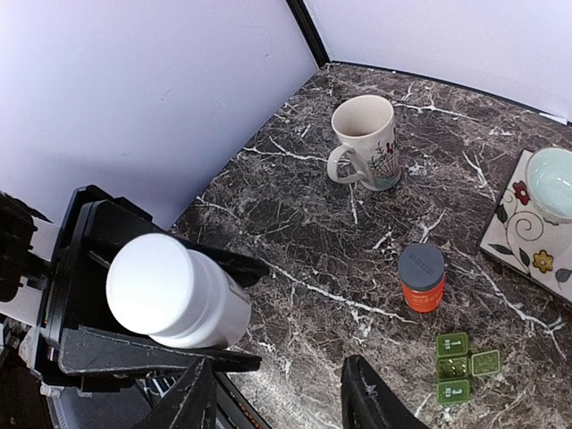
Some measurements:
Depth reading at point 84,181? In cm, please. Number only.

55.5

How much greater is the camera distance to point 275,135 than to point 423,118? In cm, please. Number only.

16.3

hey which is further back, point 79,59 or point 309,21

point 309,21

